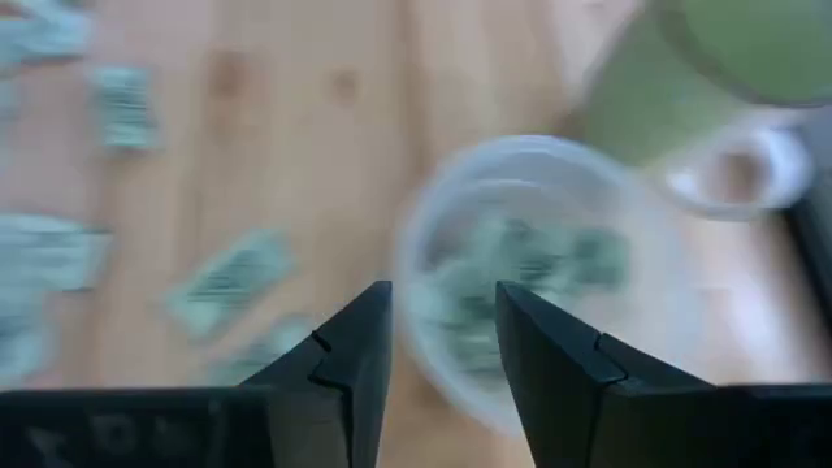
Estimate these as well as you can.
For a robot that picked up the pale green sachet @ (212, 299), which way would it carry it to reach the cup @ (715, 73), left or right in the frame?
right
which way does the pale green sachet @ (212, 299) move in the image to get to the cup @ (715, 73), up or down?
up
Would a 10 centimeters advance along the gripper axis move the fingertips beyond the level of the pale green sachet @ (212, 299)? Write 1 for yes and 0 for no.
1
